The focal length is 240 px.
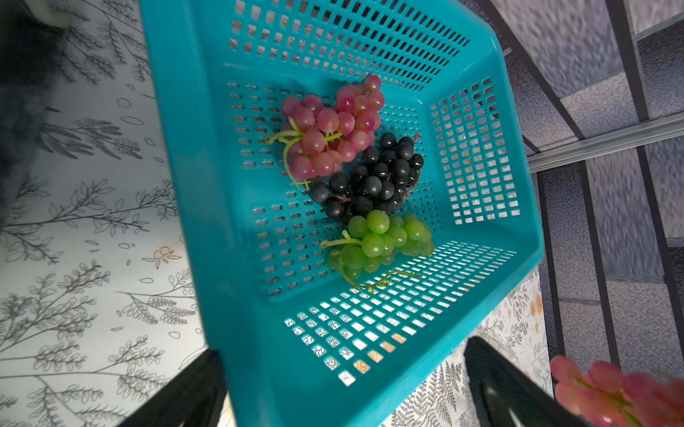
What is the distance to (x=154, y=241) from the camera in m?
0.156

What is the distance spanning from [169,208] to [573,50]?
530 mm

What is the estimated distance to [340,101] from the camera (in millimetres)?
223

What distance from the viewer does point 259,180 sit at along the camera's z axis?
0.637 ft

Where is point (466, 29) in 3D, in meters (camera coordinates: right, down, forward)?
(0.123, -0.174, 0.243)

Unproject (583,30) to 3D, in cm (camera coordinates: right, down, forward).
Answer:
(31.6, -22.6, 31.8)

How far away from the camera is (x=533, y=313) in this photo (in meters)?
0.510

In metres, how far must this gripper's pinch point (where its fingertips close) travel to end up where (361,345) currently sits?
0.055

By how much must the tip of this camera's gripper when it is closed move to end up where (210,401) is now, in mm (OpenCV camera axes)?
(-45, 8, -16)

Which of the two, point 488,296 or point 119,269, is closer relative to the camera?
point 119,269

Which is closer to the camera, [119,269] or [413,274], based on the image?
[119,269]

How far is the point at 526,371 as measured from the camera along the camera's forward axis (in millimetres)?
449

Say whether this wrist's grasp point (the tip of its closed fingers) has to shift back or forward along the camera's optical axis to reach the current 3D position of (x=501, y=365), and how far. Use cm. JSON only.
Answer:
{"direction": "back", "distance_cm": 1.9}

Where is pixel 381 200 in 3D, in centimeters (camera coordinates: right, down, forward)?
(3.6, -1.1, 23.7)

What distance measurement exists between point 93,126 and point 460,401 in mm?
455

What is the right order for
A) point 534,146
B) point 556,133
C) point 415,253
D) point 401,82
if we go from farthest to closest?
point 534,146 → point 556,133 → point 401,82 → point 415,253

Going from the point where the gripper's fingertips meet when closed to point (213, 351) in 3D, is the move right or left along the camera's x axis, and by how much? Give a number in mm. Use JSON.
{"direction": "left", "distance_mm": 47}

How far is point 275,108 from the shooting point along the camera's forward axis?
210 millimetres

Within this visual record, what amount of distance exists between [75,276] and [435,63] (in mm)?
350

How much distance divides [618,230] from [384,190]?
623 millimetres

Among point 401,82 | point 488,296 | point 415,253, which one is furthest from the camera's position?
point 401,82

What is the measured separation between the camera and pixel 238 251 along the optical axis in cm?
9.9

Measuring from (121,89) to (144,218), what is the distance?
81mm

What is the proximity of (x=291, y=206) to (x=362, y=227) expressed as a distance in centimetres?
6.4

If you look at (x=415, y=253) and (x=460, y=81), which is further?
(x=460, y=81)

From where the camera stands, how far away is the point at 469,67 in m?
0.292

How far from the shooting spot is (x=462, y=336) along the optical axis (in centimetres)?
16.0
